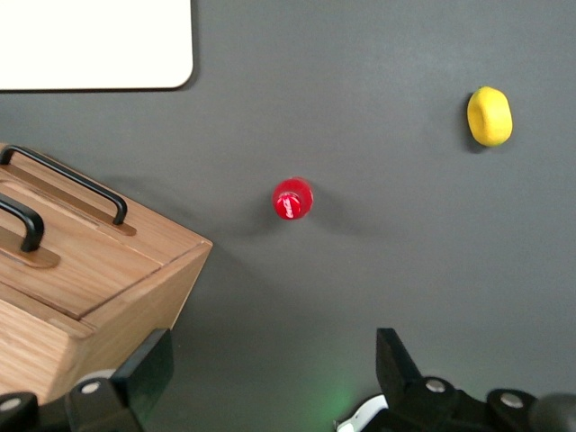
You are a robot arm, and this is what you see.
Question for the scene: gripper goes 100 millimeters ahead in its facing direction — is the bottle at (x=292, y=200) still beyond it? yes
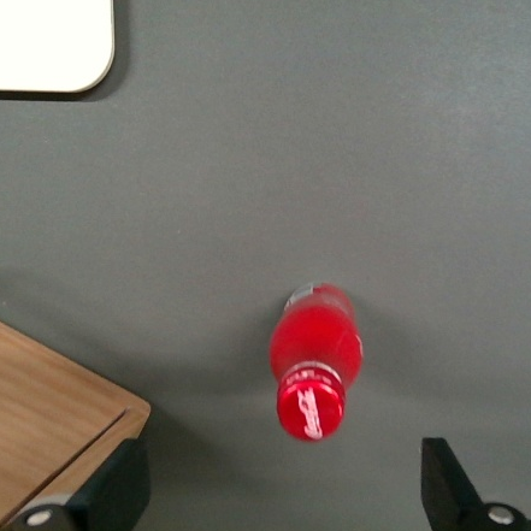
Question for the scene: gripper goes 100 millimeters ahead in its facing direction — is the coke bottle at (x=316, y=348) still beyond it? no
